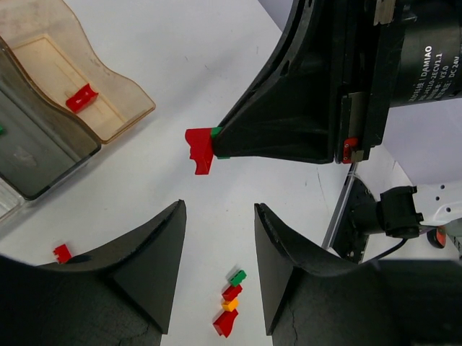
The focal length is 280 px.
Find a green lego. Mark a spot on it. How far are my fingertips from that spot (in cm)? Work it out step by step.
Where the fingertips would meet: at (218, 208), depth ≈ 14.9 cm
Green lego: at (238, 277), depth ≈ 38.3 cm
Forward = object depth - fingertip depth = 38.3 - 14.9 = 23.4 cm
Right of the fingertips ≈ 1.7 cm
Down from the fingertips ≈ 12.2 cm
Distance = √(forward² + right² + down²) = √(23.4² + 1.7² + 12.2²) = 26.4 cm
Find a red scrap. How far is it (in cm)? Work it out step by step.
Pixel: (198, 137)
Edge pixels: (190, 152), (212, 150)
Size in pixels = √((212 - 190)² + (152 - 150)²) = 22 px
True size ≈ 1.5 cm
Distance from the camera = focal length × true size / size in pixels = 280 × 1.5 / 22 = 19.1 cm
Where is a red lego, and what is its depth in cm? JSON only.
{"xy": [224, 324], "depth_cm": 35.4}
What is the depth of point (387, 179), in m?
0.73
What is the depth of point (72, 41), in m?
0.32
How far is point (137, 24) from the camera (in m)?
0.42
